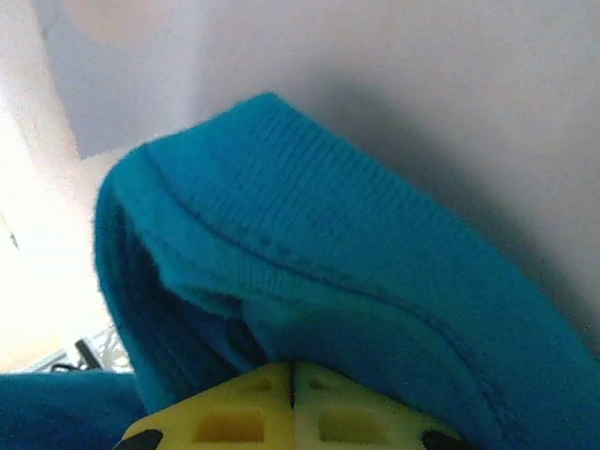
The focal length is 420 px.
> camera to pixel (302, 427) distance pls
6.3 centimeters
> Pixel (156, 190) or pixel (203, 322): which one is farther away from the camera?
Pixel (203, 322)
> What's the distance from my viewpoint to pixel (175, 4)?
7.0 centimeters
